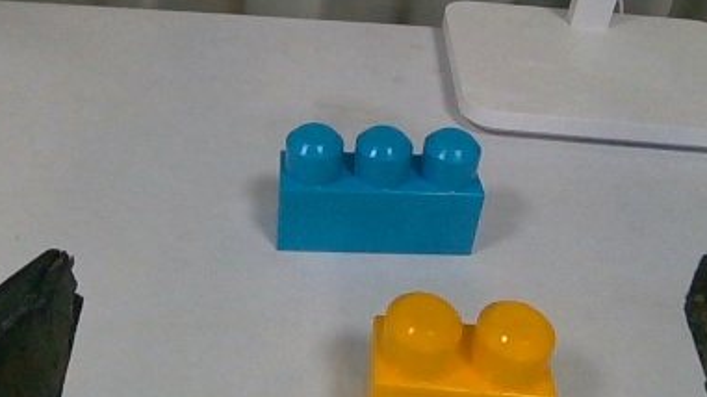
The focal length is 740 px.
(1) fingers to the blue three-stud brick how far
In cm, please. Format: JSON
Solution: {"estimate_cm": 23.8}
